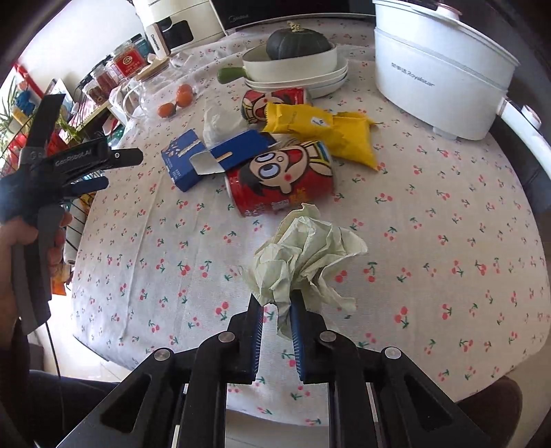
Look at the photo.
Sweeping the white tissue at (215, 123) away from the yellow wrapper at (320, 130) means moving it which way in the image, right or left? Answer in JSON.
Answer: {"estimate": "left"}
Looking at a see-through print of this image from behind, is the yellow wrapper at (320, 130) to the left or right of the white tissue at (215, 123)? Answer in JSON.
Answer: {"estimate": "left"}
